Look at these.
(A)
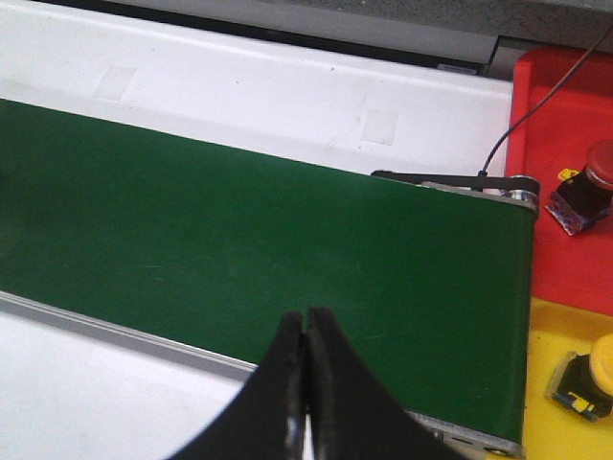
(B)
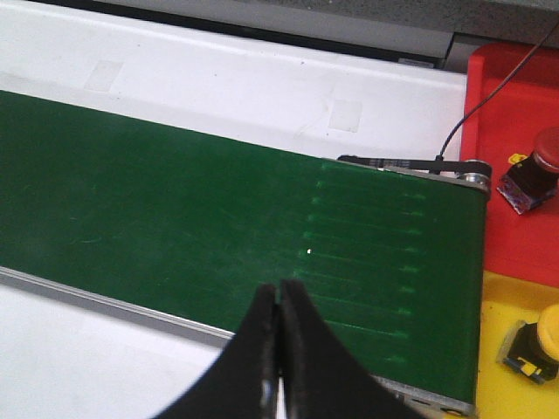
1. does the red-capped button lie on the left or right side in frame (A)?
right
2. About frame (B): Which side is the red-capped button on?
right
